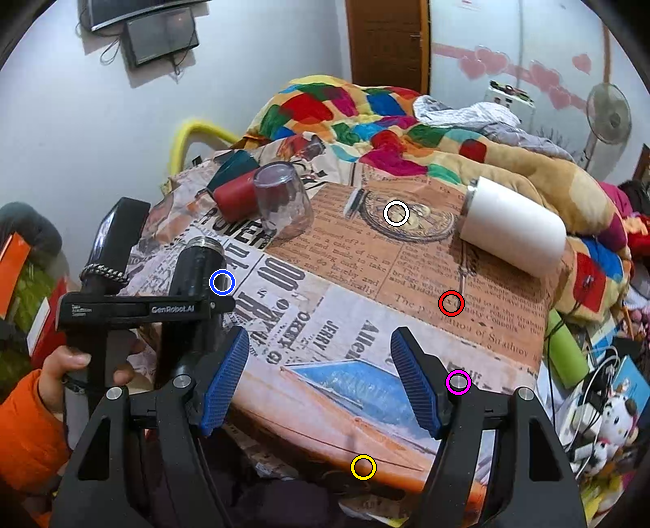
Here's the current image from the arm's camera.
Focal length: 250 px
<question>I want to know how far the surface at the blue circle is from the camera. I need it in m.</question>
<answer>Approx. 0.255 metres</answer>
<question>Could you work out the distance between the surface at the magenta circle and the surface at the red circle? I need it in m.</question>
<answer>Approx. 0.197 metres</answer>
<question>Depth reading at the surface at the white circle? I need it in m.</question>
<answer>Approx. 0.334 metres</answer>
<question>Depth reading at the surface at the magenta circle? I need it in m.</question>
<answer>Approx. 0.071 metres</answer>
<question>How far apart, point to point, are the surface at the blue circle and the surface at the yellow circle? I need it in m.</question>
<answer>Approx. 0.229 metres</answer>
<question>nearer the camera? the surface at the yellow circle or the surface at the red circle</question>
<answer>The surface at the yellow circle</answer>
